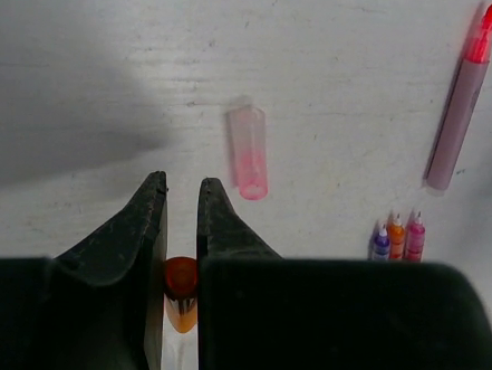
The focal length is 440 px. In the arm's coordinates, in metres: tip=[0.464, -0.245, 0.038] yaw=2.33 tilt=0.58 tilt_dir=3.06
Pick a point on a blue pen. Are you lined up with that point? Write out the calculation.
Blue pen: at (382, 244)
Spot straight below the gripper: (165, 157)
Offset right in the picture ≈ 0.126 m
Offset up in the picture ≈ -0.089 m
Picture right, in the arm's axes = (cos(yaw), sin(yaw)) = (cos(2.33), sin(2.33)) = (-0.688, 0.725)
Picture up, in the arm's axes = (-sin(yaw), cos(yaw)) = (-0.725, -0.688)
Move = offset right · picture right + offset up · picture up = 0.126 · (-0.688, 0.725) + (-0.089) · (-0.725, -0.688) = (-0.022, 0.153) m
Goal = tip + move = (0.464, -0.245) + (-0.022, 0.153) = (0.442, -0.092) m
Length of the move = √((-0.022)² + 0.153²) = 0.155 m
Lined up (within 0.02 m)? 0.155 ≥ 0.02, so no
